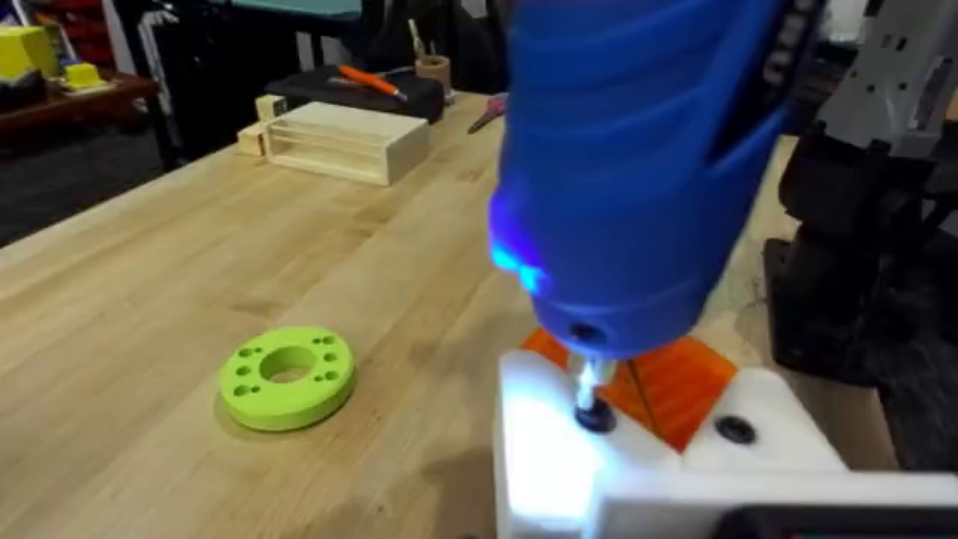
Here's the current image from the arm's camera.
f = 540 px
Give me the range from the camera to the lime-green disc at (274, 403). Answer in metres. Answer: 0.346 m from the camera.
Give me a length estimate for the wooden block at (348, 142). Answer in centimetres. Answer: around 21.0 cm
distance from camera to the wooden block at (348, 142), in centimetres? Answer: Somewhere near 68.2 cm.
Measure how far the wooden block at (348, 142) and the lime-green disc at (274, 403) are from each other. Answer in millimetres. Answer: About 418 mm, straight-line.
